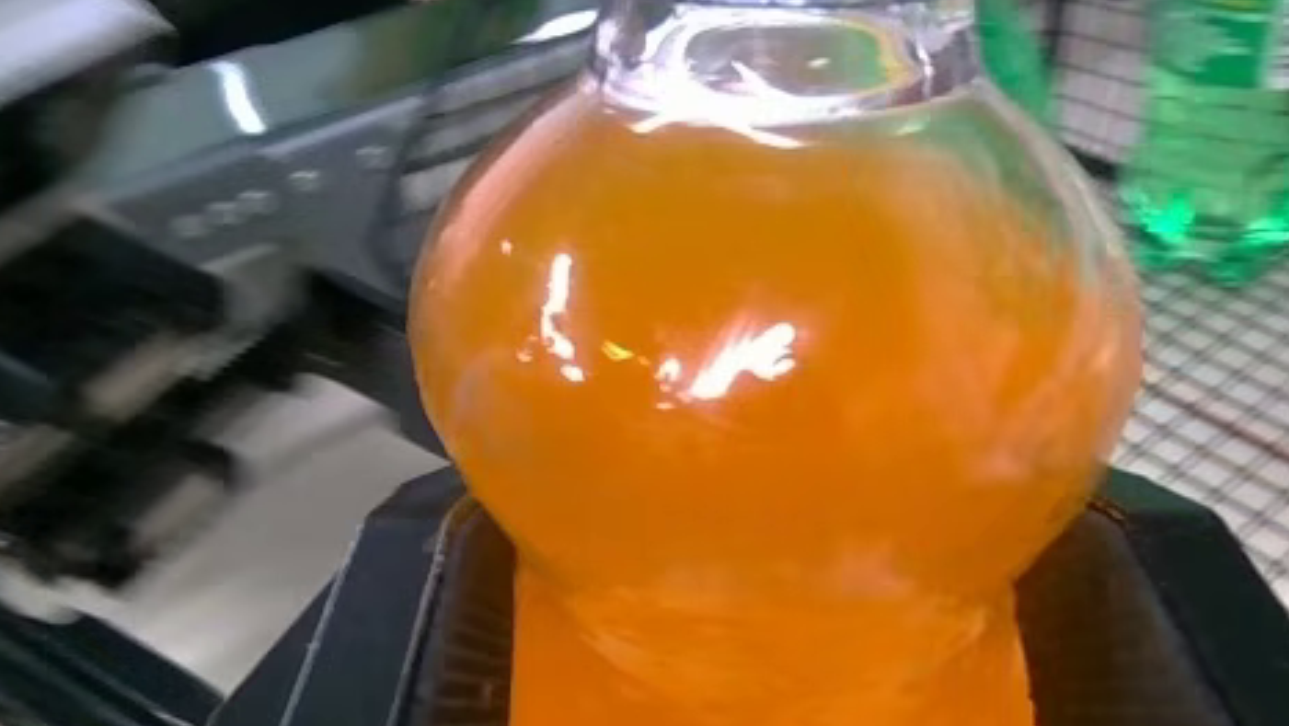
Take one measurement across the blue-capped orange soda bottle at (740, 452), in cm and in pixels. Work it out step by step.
True span ≈ 4.8 cm
Endpoints: (451, 452), (1110, 452)
Span in the image = 1110 - 451 = 659 px
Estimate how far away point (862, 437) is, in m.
0.069
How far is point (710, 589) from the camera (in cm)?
7.4
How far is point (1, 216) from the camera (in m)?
0.136
